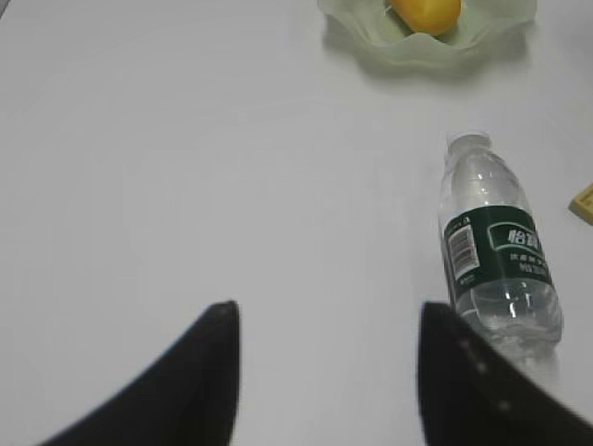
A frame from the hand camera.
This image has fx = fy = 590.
Question: What distance separates the spot at pixel (497, 430) from the camera?
Answer: 3.0 inches

Question: Compare the spot at pixel (581, 370) with the spot at pixel (384, 134): which one is closer to the camera?
Answer: the spot at pixel (581, 370)

Question: The spot at pixel (543, 260) — depth?
Answer: 14.2 inches

Question: quick q: the spot at pixel (81, 354) under 40 inches from the cam?
Answer: yes

Question: How far apart, point to point, are the spot at pixel (543, 260) and the spot at pixel (497, 430)?
Answer: 12.2 inches

